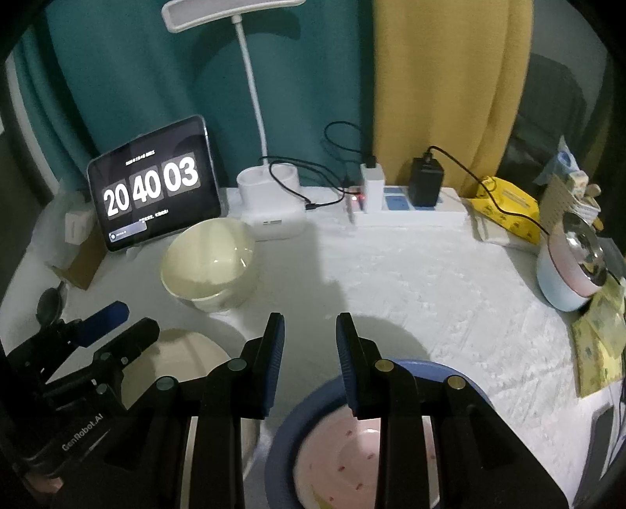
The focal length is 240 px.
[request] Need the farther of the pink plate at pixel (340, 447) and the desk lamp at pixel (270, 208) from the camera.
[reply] The desk lamp
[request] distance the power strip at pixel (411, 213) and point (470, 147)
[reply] About 15 centimeters
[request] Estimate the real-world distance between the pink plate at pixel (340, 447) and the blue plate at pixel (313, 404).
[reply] About 7 centimeters
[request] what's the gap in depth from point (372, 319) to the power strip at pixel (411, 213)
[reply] About 7 centimeters
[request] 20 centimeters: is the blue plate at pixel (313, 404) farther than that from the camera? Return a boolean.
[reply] False
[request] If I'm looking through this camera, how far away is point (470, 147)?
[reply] About 28 centimeters
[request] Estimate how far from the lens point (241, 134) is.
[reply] About 32 centimeters
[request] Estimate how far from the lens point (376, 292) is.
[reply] About 28 centimeters
